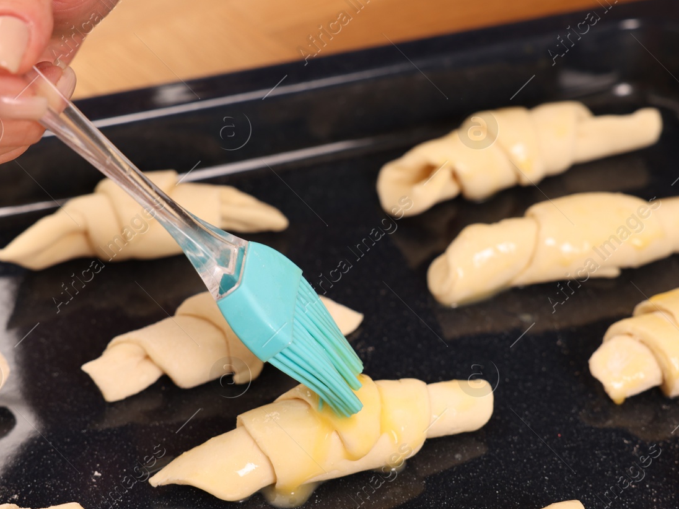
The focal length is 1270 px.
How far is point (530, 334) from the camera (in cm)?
42.3
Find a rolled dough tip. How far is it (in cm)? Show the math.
Pixel: (220, 467)
Endpoints: (148, 479), (271, 463)
Size in the image = √((271 - 148)² + (479 - 463)²) = 124 px
Actual size ≈ 3.6 cm
Depth = focal length × actual size / size in the image = 1270 × 3.6 / 124 = 36.9 cm
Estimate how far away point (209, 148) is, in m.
0.46
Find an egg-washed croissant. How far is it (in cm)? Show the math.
Pixel: (327, 438)
Endpoints: (151, 482), (490, 395)
Size in the image = √((490 - 151)² + (482 - 395)²) = 350 px
Actual size ≈ 10.2 cm
Depth = focal length × actual size / size in the image = 1270 × 10.2 / 350 = 37.0 cm
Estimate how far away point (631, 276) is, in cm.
44.5
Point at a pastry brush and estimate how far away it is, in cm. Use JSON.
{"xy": [210, 251], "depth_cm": 35.6}
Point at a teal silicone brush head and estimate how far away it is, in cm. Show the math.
Pixel: (292, 327)
Endpoints: (243, 266), (357, 408)
Size in the image = √((357 - 243)² + (408 - 266)²) = 182 px
Actual size ≈ 5.1 cm
Depth = focal length × actual size / size in the image = 1270 × 5.1 / 182 = 35.6 cm
